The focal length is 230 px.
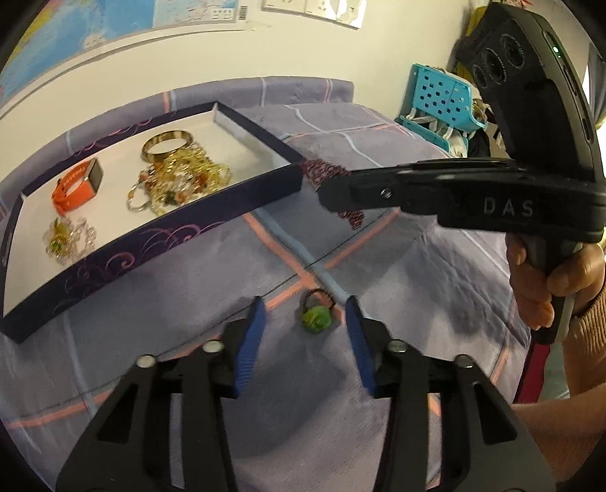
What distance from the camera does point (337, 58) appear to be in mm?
401

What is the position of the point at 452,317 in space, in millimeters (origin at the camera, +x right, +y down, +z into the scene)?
(106, 53, 138)

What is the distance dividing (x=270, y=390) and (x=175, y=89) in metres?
0.387

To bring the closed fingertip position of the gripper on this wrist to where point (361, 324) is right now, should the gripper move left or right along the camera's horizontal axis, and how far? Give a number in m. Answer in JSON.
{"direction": "right", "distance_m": 0.023}

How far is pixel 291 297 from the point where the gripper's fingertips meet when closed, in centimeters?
1.0

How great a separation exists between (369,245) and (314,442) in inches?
5.41

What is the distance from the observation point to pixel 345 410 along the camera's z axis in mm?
96

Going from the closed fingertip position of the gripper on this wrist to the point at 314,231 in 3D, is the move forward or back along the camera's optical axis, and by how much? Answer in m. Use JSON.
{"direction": "forward", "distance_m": 0.041}

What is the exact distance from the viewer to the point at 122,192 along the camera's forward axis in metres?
0.162

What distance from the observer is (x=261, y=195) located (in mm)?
169

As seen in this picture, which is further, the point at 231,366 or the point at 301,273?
the point at 301,273

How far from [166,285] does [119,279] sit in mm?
39

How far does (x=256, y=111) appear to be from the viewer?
0.977ft

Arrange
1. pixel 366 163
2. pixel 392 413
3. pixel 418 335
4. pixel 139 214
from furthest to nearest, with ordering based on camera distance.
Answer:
pixel 366 163
pixel 139 214
pixel 418 335
pixel 392 413

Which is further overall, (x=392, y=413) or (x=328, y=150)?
(x=328, y=150)

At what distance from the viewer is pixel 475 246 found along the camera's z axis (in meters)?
0.193

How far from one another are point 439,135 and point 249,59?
2.171 ft

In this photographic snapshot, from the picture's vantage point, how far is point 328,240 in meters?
0.167

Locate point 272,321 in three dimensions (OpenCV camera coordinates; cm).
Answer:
(-1.8, 4.3, 12.4)

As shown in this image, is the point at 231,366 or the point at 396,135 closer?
the point at 231,366

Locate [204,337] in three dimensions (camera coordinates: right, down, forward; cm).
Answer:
(-5.4, 5.0, 11.0)

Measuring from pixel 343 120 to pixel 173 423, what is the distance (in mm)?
401

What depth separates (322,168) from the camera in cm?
13.0

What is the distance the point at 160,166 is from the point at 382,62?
644 mm

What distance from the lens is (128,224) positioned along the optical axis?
144 millimetres

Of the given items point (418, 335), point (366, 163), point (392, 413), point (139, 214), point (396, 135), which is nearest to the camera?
point (392, 413)

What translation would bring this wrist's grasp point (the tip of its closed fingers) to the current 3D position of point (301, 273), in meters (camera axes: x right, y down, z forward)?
(-0.002, -0.016, 0.016)
